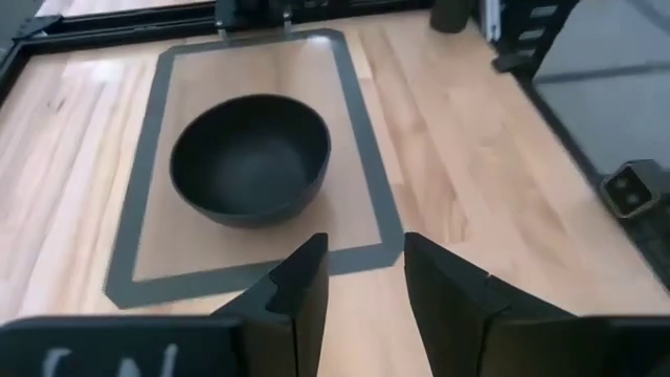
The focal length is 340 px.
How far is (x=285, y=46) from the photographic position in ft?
1.755

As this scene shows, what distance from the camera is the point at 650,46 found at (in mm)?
1753

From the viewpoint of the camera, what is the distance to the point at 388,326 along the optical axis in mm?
295

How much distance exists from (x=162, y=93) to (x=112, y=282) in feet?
0.910

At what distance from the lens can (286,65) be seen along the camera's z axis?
0.509 metres

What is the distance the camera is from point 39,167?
1.345 feet

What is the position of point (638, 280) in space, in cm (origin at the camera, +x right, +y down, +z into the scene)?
(27.8, 8.2, 31.1)

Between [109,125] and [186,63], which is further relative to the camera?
[186,63]

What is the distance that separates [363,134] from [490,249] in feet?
0.644

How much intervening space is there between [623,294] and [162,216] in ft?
1.500

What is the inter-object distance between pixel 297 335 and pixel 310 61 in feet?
1.651

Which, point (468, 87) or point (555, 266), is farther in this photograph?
point (468, 87)

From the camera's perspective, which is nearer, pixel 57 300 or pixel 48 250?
pixel 57 300

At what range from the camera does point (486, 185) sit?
375 millimetres

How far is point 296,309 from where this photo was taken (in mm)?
62

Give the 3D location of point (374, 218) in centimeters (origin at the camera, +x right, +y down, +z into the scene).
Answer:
(3.8, 2.8, 35.6)

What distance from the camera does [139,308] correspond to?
1.017ft

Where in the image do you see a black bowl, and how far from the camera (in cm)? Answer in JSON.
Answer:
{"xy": [251, 157], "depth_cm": 36.6}
